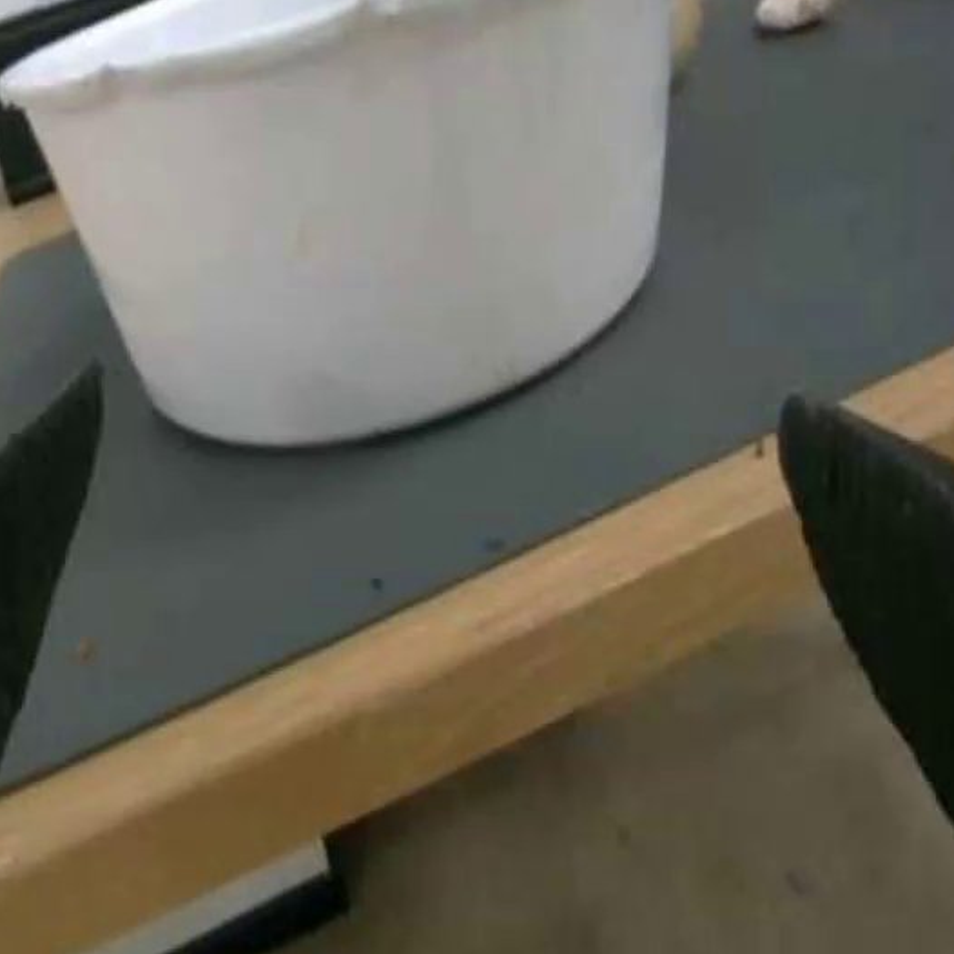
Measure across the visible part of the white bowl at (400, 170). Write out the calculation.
True size ≈ 17.6 cm
Opposite edges: (96, 272), (669, 81)
Apparent size = √((669 - 96)² + (272 - 81)²) = 604 px
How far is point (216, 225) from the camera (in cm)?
22.6
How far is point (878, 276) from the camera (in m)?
0.256
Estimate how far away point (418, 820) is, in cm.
115.5
